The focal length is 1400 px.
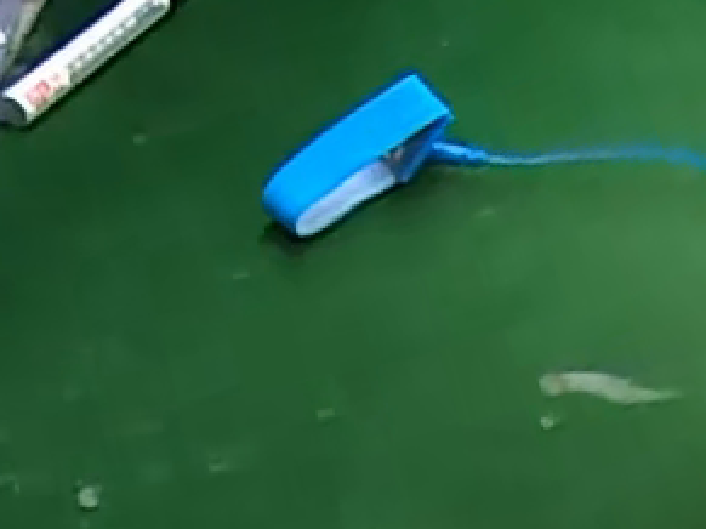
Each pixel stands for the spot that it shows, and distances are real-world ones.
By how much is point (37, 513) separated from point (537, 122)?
351 mm

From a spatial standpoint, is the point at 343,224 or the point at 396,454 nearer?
the point at 396,454

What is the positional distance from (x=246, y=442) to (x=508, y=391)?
8.4 centimetres

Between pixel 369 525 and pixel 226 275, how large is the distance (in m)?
0.119

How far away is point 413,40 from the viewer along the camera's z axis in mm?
635

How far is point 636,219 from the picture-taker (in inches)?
20.28

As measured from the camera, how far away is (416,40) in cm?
63.4

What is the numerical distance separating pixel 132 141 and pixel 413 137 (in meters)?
0.113

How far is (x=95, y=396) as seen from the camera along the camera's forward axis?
42.8 centimetres

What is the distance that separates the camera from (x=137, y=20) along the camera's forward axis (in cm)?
57.5

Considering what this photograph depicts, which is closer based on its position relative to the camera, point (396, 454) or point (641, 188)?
point (396, 454)

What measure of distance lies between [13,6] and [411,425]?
0.275m

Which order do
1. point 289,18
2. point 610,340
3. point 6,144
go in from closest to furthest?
point 610,340 < point 6,144 < point 289,18

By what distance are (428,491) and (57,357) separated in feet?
0.415

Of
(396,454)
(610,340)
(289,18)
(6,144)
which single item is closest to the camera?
(396,454)

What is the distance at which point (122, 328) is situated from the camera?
45.8cm

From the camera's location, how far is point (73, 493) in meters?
0.408

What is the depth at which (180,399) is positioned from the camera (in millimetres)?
434

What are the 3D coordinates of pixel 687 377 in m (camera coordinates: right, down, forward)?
(0.106, 0.036, 0.455)

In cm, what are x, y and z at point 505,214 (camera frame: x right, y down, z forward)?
(5.5, -1.8, 50.8)

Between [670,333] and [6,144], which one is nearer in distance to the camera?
[670,333]

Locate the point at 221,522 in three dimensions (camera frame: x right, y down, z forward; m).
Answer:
(-0.038, 0.074, 0.402)

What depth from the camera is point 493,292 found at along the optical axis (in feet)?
1.568
